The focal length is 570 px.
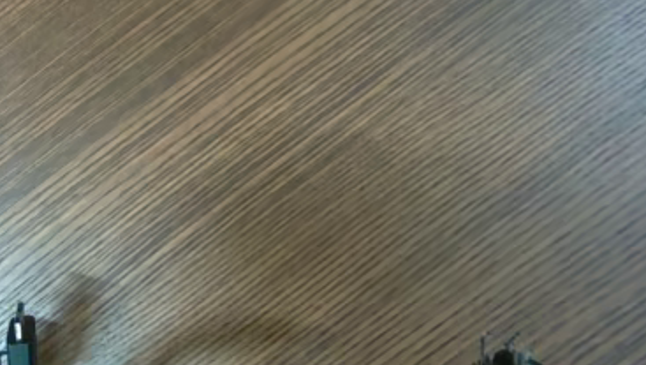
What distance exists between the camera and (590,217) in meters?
0.200

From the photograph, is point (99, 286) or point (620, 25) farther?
point (620, 25)

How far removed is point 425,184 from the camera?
19.6cm

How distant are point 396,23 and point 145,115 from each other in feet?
0.299

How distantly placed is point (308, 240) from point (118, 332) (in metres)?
0.070

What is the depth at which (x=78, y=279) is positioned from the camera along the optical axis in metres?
0.183

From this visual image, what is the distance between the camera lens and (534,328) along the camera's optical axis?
0.642 feet

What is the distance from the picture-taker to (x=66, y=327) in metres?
0.181

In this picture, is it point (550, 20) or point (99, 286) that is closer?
point (99, 286)

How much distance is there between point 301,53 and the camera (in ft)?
0.641

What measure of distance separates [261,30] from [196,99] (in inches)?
1.28

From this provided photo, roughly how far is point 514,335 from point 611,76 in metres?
0.091

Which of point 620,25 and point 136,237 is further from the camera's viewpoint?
point 620,25

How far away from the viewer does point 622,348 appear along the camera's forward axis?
0.198 metres

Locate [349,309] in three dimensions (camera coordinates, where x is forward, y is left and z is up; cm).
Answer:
(19.1, -0.8, -4.1)

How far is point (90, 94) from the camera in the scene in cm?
18.8

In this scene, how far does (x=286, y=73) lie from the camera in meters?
0.194

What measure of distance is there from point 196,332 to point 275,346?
2.6cm

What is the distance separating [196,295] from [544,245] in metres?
0.114

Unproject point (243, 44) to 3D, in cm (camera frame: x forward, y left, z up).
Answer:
(19.4, 2.8, 4.7)

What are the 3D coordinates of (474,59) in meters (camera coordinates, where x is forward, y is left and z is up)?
(0.200, -0.050, 0.041)
